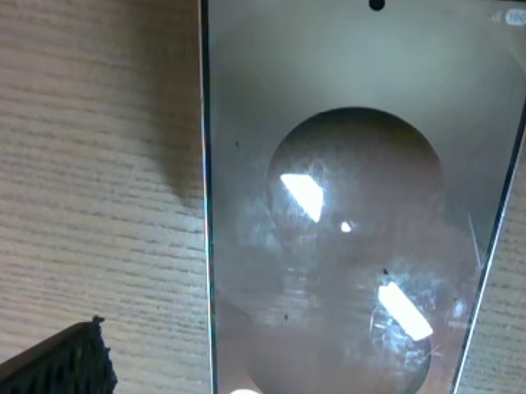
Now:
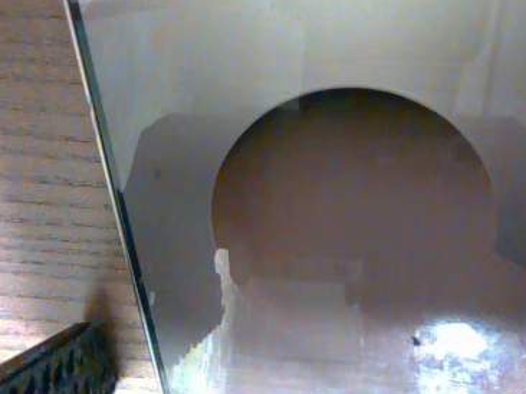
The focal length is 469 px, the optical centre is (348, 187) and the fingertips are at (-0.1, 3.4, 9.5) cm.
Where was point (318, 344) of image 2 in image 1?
[320, 267]
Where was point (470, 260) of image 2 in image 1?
[424, 222]
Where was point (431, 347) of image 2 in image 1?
[394, 276]
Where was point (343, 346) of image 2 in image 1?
[337, 271]
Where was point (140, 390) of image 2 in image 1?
[185, 295]
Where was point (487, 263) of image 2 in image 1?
[435, 227]
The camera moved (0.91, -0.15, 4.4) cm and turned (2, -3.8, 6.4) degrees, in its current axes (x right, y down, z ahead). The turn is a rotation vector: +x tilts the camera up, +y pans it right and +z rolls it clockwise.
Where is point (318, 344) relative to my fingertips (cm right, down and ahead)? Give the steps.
In image 1: (320, 267)
Lens distortion: small
With the camera's turn undone = (320, 267) rotated by (-2, 3.8, -6.4) degrees = (361, 285)
Shift in y = 285 - 344 = -59 px
Pixels from centre = 285 - 187 = 98 px
Depth = (focal length * move down - pixels from centre * move ahead) / shift = (469 * (-0.15) - 98 * 4.4) / (-59) = (-70.35 - 431.2) / (-59) = -501.55 / (-59) = 8.5 cm
Right of the camera = (x - centre x) * depth / focal length = (318 - 348) * 8.5 / 469 = -0.5 cm
Down from the camera = (y - centre y) * depth / focal length = (344 - 187) * 8.5 / 469 = 2.8 cm
Offset = (right, down, depth) - fingertips = (-0.5, 2.8, 8.5) - (-0.1, 3.4, 9.5) = (-0.4, -0.6, -1.0) cm
Is that point where the fingertips would close? yes
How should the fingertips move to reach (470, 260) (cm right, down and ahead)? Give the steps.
In image 1: (424, 222)
Lens distortion: small
With the camera's turn undone = (424, 222) rotated by (-2, 3.8, -6.4) degrees = (461, 228)
Shift in y = 228 - 260 = -32 px
Pixels from centre = 228 - 187 = 41 px
Depth = (focal length * move down - pixels from centre * move ahead) / shift = (469 * (-0.15) - 41 * 4.4) / (-32) = (-70.35 - 180.4) / (-32) = -250.75 / (-32) = 7.8 cm
Right of the camera = (x - centre x) * depth / focal length = (470 - 348) * 7.8 / 469 = 2.0 cm
Down from the camera = (y - centre y) * depth / focal length = (260 - 187) * 7.8 / 469 = 1.2 cm
Offset = (right, down, depth) - fingertips = (2.0, 1.2, 7.8) - (-0.1, 3.4, 9.5) = (2.1, -2.2, -1.7) cm
Is that point where the fingertips would close? no
